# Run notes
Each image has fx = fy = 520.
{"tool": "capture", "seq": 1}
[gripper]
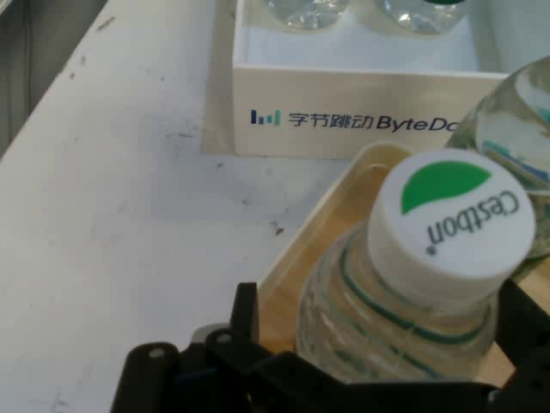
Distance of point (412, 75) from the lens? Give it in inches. Around 11.1 inches.
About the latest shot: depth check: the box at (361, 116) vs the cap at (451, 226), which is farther The box.
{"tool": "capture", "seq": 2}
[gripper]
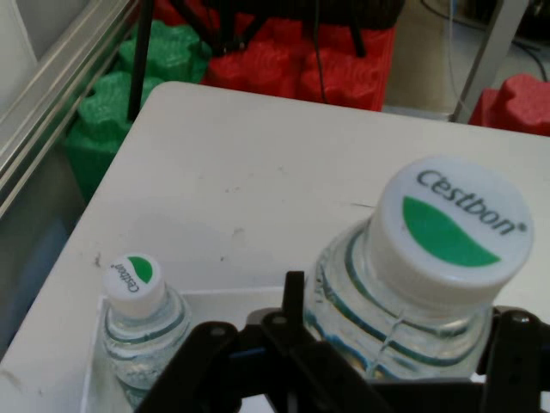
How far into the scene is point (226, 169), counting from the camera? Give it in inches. Around 24.0 inches.
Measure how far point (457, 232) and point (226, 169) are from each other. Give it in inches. Around 19.9 inches.
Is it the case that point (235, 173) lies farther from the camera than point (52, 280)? Yep.
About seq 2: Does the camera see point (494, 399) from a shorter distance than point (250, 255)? Yep.
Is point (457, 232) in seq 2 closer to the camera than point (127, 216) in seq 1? Yep.
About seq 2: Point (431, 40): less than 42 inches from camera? Nope.
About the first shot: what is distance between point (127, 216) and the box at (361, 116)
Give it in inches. Around 6.2 inches.
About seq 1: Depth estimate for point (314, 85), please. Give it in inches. Around 11.4 inches.
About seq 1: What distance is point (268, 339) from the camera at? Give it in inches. Around 11.2 inches.
